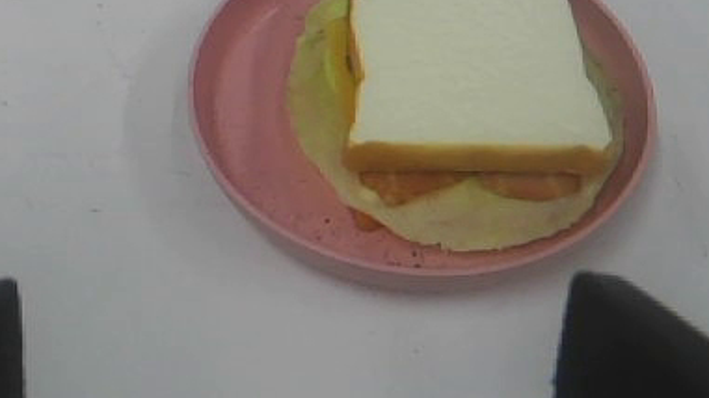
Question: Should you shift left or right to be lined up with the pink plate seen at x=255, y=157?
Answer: Left, as far as I can tell.

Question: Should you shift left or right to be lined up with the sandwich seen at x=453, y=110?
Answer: Right, as far as I can tell.

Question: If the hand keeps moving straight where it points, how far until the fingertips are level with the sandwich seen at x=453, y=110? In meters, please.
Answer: 0.256 meters in the pointing direction.

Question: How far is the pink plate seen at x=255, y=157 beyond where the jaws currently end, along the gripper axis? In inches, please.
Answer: About 11.6 inches, forward only.

